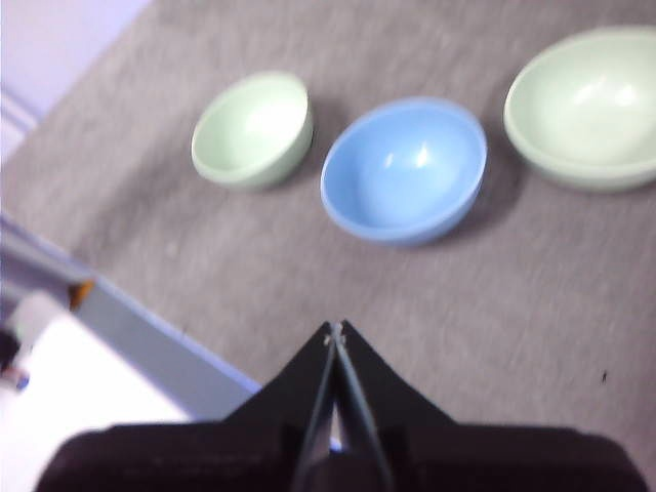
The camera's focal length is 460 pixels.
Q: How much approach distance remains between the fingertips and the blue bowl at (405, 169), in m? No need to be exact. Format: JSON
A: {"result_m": 0.32}
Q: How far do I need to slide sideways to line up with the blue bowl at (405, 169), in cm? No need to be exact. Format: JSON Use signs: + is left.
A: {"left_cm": -7}
